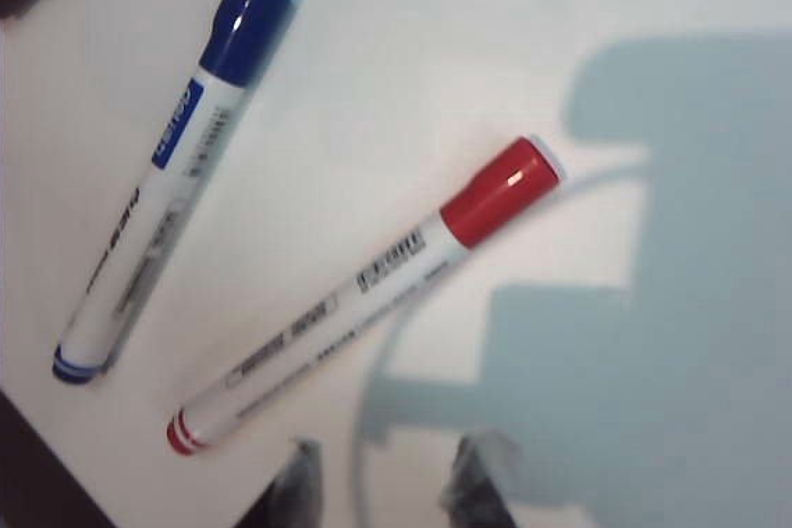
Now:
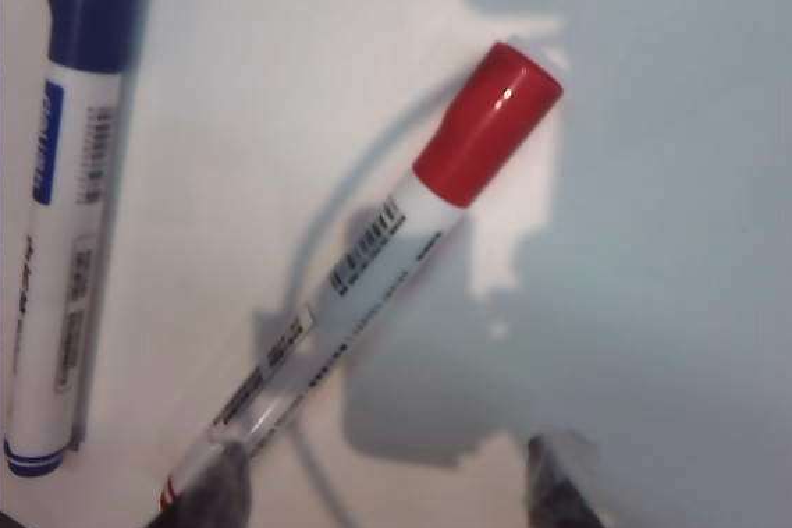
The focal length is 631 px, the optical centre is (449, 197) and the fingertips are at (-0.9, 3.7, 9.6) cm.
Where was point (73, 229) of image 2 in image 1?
[173, 192]
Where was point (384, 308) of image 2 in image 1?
[391, 311]
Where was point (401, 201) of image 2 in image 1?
[425, 232]
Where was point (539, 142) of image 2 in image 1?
[532, 217]
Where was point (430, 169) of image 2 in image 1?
[452, 215]
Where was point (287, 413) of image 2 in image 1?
[293, 376]
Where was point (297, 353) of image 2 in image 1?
[315, 329]
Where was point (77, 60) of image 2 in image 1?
[219, 70]
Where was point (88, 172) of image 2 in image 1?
[199, 153]
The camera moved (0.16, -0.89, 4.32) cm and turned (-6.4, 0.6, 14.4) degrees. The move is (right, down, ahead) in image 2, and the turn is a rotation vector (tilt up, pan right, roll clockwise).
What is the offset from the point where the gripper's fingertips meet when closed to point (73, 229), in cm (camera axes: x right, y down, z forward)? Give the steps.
Match in image 1: (173, 192)
Lens distortion: small
With the camera's turn undone = (173, 192) rotated by (6.4, -0.6, -14.4) degrees = (164, 192)
Shift in x = 164 − 73 = 91 px
Pixels from centre = 164 − 449 = -285 px
Depth = (focal length × move right − pixels from centre × move ahead) / shift = (631 × 0.16 − (-285) × 4.32) / 91 = (100.96 − (-1231.2)) / 91 = 1332.16 / 91 = 14.6 cm
Right of the camera = (x − centre x) × depth / focal length = (73 − 449) × 14.6 / 631 = -8.7 cm
Down from the camera = (y − centre y) × depth / focal length = (229 − 197) × 14.6 / 631 = 0.7 cm
Offset = (right, down, depth) − fingertips = (-8.7, 0.7, 14.6) − (-0.9, 3.7, 9.6) = (-7.8, -3.0, 5.0) cm
If I closed now, would that point be between the fingertips? no
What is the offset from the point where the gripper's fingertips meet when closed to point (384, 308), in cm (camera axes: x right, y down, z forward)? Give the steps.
Match in image 1: (391, 311)
Lens distortion: small
With the camera's turn undone = (391, 311) rotated by (6.4, -0.6, -14.4) degrees = (406, 252)
Shift in y = 252 − 308 = -56 px
Pixels from centre = 252 − 197 = 55 px
Depth = (focal length × move down − pixels from centre × move ahead) / shift = (631 × (-0.89) − 55 × 4.32) / (-56) = (-561.59 − 237.6) / (-56) = -799.19 / (-56) = 14.3 cm
Right of the camera = (x − centre x) × depth / focal length = (384 − 449) × 14.3 / 631 = -1.5 cm
Down from the camera = (y − centre y) × depth / focal length = (308 − 197) × 14.3 / 631 = 2.5 cm
Offset = (right, down, depth) − fingertips = (-1.5, 2.5, 14.3) − (-0.9, 3.7, 9.6) = (-0.6, -1.2, 4.7) cm
If I closed now, would that point be between the fingertips? no
